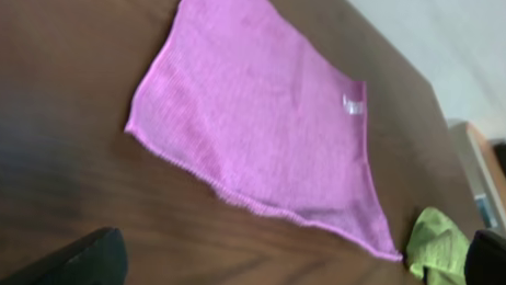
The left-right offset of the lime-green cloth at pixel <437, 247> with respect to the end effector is 18.2 centimeters right.
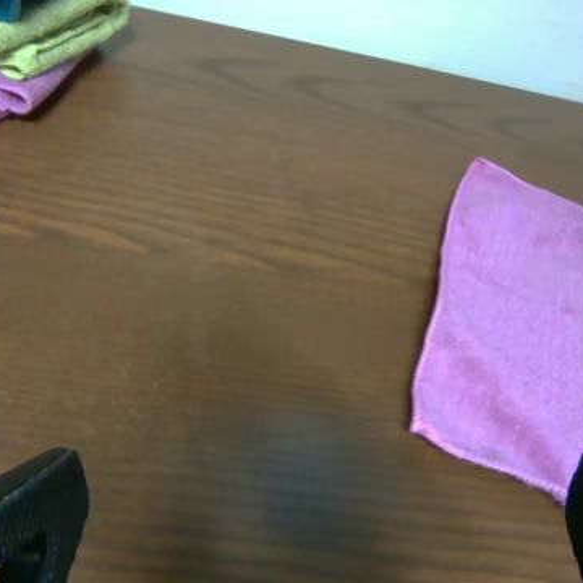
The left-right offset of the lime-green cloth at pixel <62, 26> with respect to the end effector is 19.4 centimeters left.
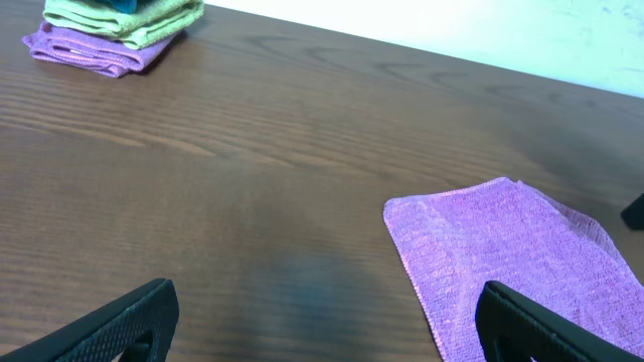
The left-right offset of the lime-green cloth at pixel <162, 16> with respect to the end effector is 19.3 centimeters left.
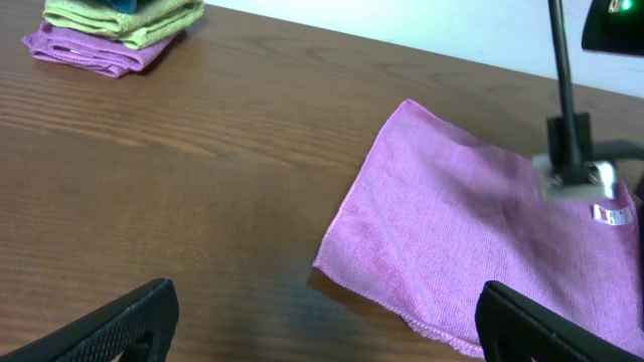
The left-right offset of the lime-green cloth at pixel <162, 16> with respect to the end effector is 19.4 centimeters left.
